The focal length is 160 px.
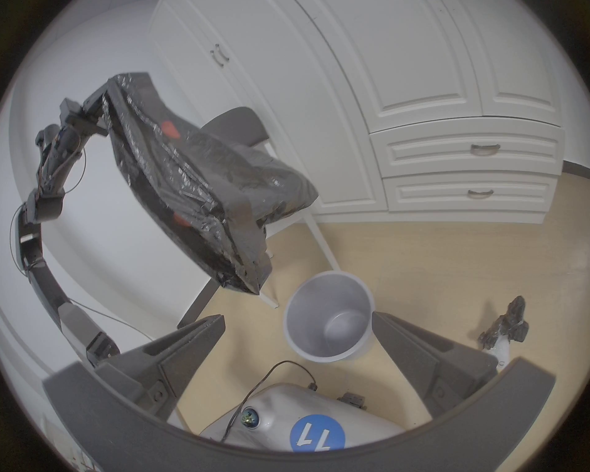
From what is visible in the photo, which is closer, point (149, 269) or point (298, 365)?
point (298, 365)

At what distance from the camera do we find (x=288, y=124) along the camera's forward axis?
0.601 metres

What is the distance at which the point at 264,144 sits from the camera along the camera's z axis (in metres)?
0.668

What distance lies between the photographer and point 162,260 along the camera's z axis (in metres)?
0.794

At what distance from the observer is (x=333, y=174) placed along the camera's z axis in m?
0.700

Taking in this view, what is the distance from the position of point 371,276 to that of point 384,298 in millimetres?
109

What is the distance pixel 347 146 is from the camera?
1.849 ft

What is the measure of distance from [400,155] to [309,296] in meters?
0.574

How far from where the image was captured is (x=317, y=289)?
45.9 centimetres

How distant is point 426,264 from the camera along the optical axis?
1.641 ft

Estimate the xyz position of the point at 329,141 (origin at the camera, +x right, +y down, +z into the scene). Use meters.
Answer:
(0.139, -0.379, 0.583)

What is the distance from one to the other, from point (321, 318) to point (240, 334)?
17.99 inches

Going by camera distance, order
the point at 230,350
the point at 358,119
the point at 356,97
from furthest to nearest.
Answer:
the point at 230,350, the point at 358,119, the point at 356,97

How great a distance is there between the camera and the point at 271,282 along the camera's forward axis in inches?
33.60

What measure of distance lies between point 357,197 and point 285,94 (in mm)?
545

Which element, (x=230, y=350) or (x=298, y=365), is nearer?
(x=298, y=365)

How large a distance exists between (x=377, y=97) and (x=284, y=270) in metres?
0.863

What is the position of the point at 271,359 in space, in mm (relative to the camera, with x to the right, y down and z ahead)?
(-94, 492, 538)

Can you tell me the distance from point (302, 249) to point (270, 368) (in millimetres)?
618

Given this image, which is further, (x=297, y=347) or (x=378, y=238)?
(x=378, y=238)

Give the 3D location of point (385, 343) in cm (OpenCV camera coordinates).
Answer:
(5.2, 6.1, 7.3)

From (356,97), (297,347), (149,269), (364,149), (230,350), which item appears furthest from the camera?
(149,269)

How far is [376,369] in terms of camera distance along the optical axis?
1.178 feet
